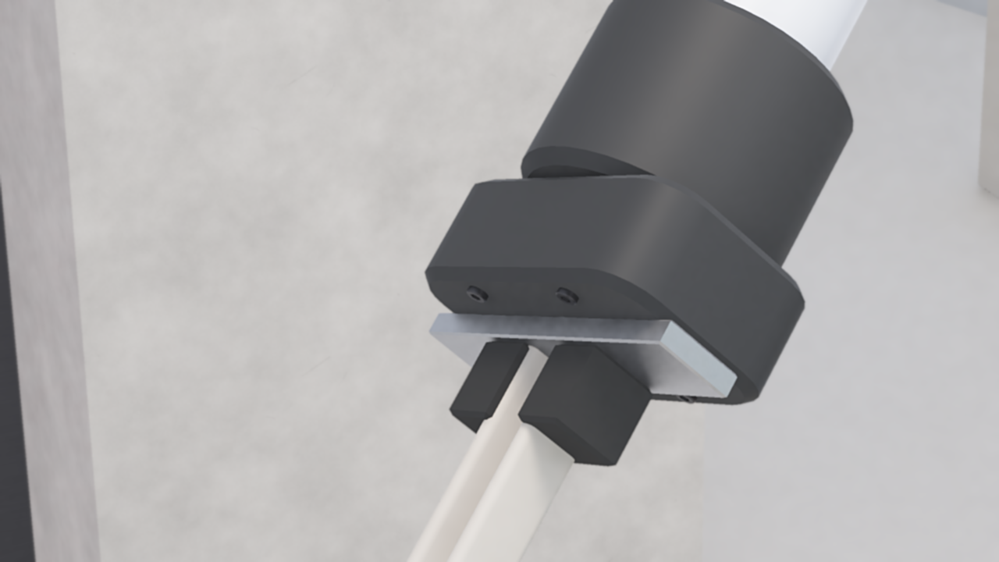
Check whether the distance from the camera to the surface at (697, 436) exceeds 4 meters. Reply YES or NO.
NO
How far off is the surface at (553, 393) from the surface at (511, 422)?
around 0.02 meters
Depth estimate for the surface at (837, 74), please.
around 4.01 meters
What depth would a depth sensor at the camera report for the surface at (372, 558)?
around 2.21 meters
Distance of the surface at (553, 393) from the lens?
around 0.67 meters
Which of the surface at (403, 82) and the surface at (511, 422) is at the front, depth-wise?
the surface at (511, 422)
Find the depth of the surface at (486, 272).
around 0.69 meters
